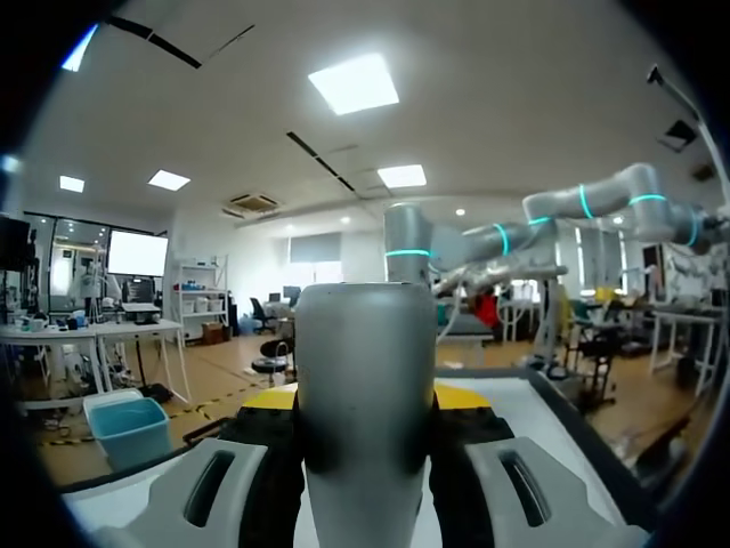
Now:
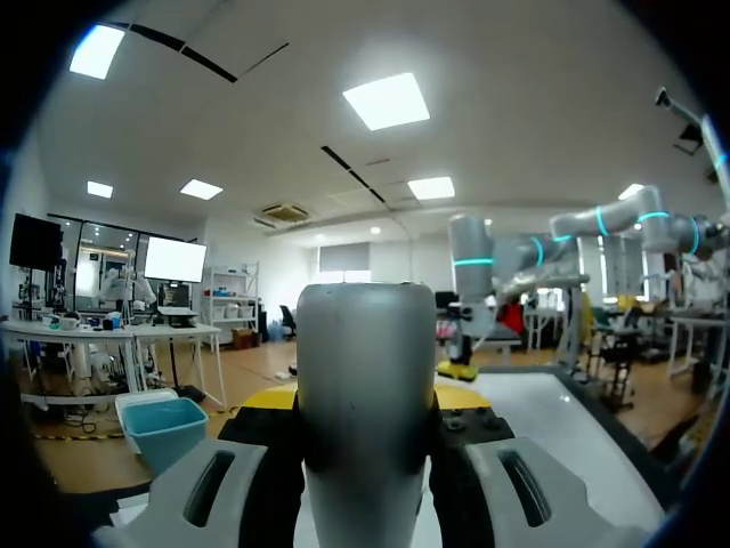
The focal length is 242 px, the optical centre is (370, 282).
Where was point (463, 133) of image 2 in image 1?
[435, 118]
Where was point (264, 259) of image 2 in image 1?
[233, 251]
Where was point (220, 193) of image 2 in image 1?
[188, 184]
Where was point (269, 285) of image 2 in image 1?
[239, 278]
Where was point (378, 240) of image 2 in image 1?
[348, 230]
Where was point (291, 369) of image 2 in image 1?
[256, 364]
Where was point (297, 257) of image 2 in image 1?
[266, 248]
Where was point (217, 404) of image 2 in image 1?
[183, 403]
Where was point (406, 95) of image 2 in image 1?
[375, 78]
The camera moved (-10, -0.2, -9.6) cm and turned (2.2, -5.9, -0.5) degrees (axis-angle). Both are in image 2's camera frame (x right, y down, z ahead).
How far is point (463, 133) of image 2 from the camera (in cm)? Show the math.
In image 1: (435, 118)
Lens distortion: too large to triangulate
Depth by eye ≈ 199.7 cm
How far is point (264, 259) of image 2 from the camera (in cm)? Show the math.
In image 1: (233, 251)
Lens distortion: too large to triangulate
Depth by eye ≈ 531.4 cm
